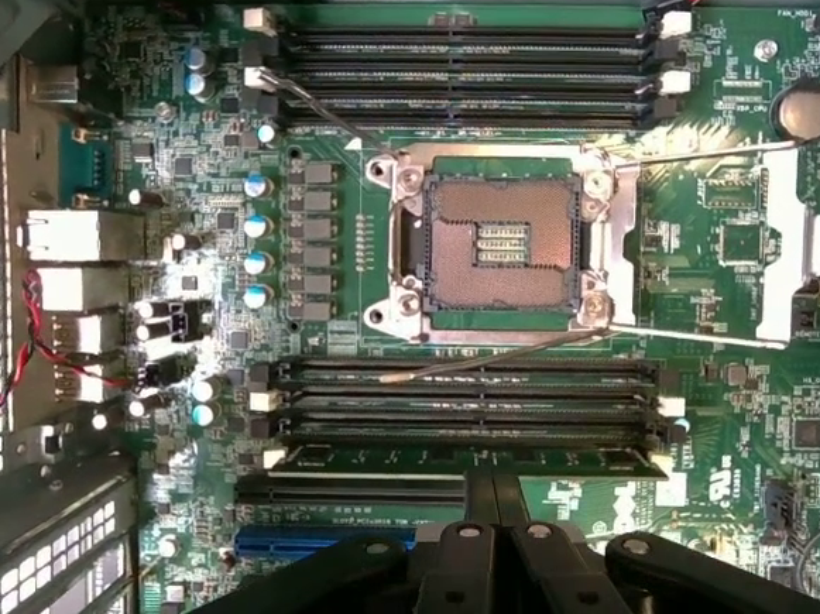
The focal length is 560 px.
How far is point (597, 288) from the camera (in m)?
0.209
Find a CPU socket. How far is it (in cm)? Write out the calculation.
Pixel: (505, 236)
Edges: (389, 242), (623, 245)
Span in pixels = sqrt((623 - 389)**2 + (245 - 242)**2) = 234 px
Actual span ~ 8.6 cm
Distance = focal length * actual span / span in pixels = 560 * 8.6 / 234 = 20.6 cm
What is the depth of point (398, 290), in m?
0.208
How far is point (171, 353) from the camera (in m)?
0.217
